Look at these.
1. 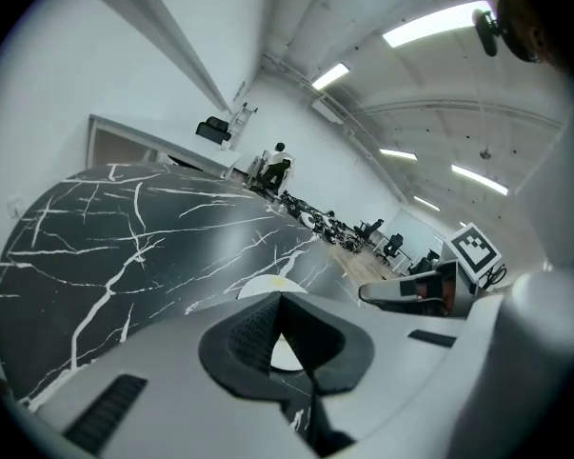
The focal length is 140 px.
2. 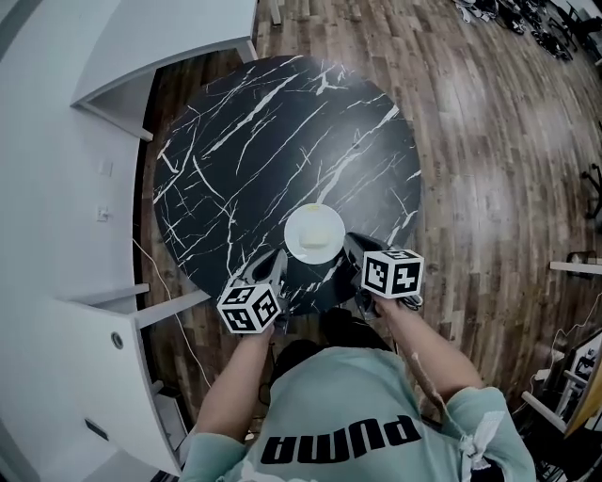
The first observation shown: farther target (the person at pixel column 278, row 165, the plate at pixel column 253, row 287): the person
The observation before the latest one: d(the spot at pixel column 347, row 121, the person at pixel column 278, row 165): 9.5 feet
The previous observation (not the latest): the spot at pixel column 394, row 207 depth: 18.9 feet
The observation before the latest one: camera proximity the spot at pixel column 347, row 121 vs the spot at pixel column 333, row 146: the spot at pixel column 347, row 121
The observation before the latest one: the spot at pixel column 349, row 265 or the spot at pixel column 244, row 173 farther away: the spot at pixel column 244, row 173
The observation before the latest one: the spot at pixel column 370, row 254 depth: 14.6 feet
